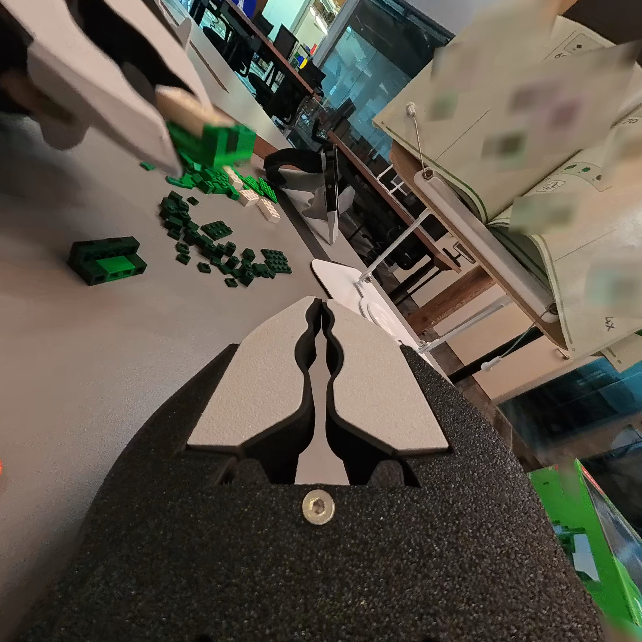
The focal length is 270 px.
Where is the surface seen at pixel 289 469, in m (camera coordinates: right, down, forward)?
(-0.018, 0.084, 0.153)

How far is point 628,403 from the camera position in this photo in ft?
8.539

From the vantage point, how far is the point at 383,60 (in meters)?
4.006

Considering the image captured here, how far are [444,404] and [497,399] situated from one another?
3.880 m

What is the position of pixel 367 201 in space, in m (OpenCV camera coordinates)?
(0.310, -0.792, 1.779)

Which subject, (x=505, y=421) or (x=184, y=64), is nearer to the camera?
(x=184, y=64)

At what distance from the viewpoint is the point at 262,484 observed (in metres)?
0.055

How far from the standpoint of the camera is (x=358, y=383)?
3.15 inches

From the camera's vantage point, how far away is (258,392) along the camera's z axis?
0.252 ft

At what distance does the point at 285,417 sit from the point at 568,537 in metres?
0.323

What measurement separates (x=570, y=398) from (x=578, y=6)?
3696 millimetres

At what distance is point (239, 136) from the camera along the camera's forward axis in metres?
0.130

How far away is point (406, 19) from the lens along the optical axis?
3.766 m

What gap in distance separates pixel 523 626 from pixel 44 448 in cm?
13.9

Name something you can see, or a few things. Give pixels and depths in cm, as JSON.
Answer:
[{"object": "dark green sub-assembly", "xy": [107, 260], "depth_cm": 15.0}, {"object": "assembly", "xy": [225, 142], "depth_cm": 12.5}, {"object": "grey table", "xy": [104, 347], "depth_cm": 12.9}]

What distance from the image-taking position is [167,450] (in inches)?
2.44

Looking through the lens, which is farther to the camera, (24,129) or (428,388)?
(24,129)

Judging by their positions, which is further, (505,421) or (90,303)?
(505,421)
